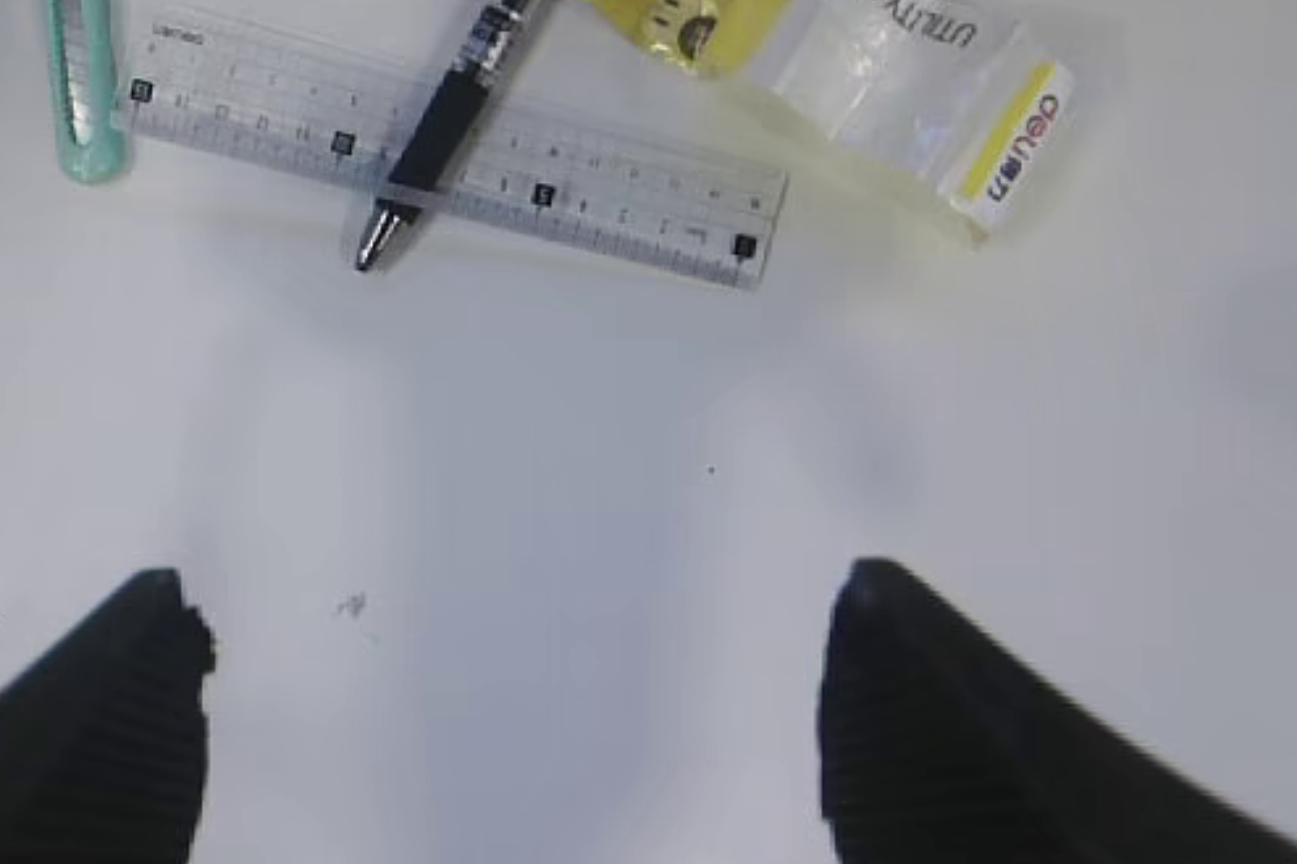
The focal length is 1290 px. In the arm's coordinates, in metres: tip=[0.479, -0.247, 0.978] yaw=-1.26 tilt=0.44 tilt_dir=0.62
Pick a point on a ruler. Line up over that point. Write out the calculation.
Ruler: pixel (460, 185)
Going straight down, the gripper lands at: (602, 431)
Gap right in the image ≈ -0.034 m
Gap up in the image ≈ 0.060 m
Image right, in the arm's axes = (cos(yaw), sin(yaw)) = (cos(-1.26), sin(-1.26)) = (0.306, -0.952)
Image up, in the arm's axes = (-sin(yaw), cos(yaw)) = (0.952, 0.306)
Move = gap right * image right + gap up * image up = -0.034 * (0.306, -0.952) + 0.060 * (0.952, 0.306) = (0.047, 0.051) m
Target = tip + move = (0.479, -0.247) + (0.047, 0.051) = (0.526, -0.196) m
Length of the move = sqrt(0.047^2 + 0.051^2) = 0.069 m
Lined up already (within 0.02 m)? 0.069 >= 0.02, so no
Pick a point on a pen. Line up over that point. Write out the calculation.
Pen: pixel (505, 14)
Going straight down, the gripper lands at: (602, 431)
Gap right in the image ≈ -0.023 m
Gap up in the image ≈ 0.101 m
Image right, in the arm's axes = (cos(yaw), sin(yaw)) = (cos(-1.26), sin(-1.26)) = (0.306, -0.952)
Image up, in the arm's axes = (-sin(yaw), cos(yaw)) = (0.952, 0.306)
Move = gap right * image right + gap up * image up = -0.023 * (0.306, -0.952) + 0.101 * (0.952, 0.306) = (0.089, 0.053) m
Target = tip + move = (0.479, -0.247) + (0.089, 0.053) = (0.568, -0.194) m
Length of the move = sqrt(0.089^2 + 0.053^2) = 0.104 m
Lined up already (within 0.02 m)? 0.104 >= 0.02, so no
